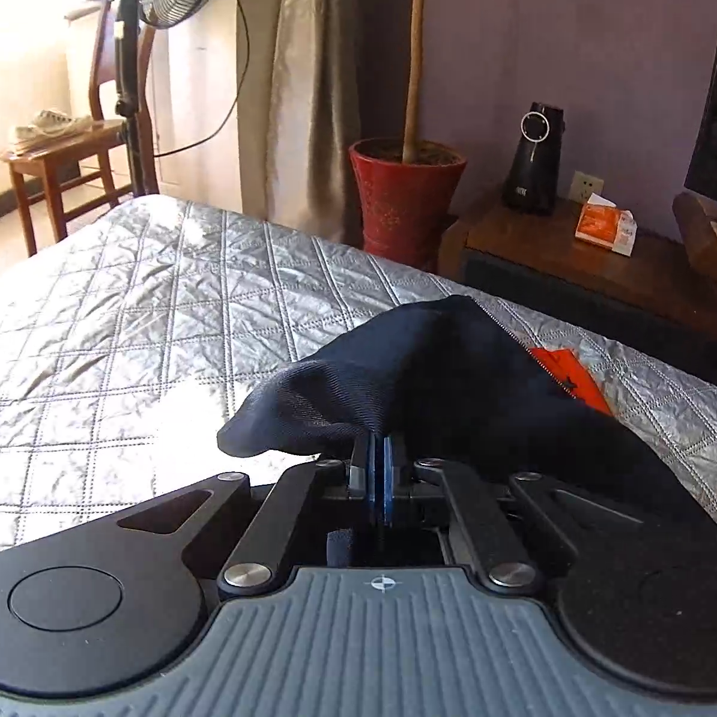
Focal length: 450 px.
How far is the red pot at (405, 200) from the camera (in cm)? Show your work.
Actual size ≈ 19.5 cm
Edge pixels: (358, 184), (446, 211)
Size in the image = √((446 − 358)² + (211 − 184)²) = 92 px
Distance from the camera = focal length × actual size / size in the image = 450 × 19.5 / 92 = 95.4 cm
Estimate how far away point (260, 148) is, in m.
1.03
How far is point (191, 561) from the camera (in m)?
0.06
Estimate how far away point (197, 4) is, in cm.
68.4
